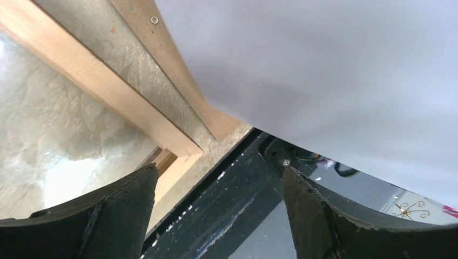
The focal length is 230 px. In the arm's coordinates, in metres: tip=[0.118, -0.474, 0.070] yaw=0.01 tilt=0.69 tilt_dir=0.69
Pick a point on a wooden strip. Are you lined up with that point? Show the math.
Wooden strip: pixel (32, 28)
Going straight down, the gripper lands at: (196, 147)
Gap right in the image: about -0.075 m
Gap up in the image: about 0.083 m
Image right, in the arm's axes = (cos(yaw), sin(yaw)) = (cos(0.01), sin(0.01)) = (1.000, 0.010)
Image up, in the arm's axes = (-sin(yaw), cos(yaw)) = (-0.010, 1.000)
Move = gap right * image right + gap up * image up = -0.075 * (1.000, 0.010) + 0.083 * (-0.010, 1.000) = (-0.076, 0.082) m
Goal = tip + move = (0.118, -0.474) + (-0.076, 0.082) = (0.042, -0.392) m
Length of the move = sqrt((-0.076)^2 + 0.082^2) = 0.112 m
Lined up (within 0.02 m)? 0.112 >= 0.02, so no
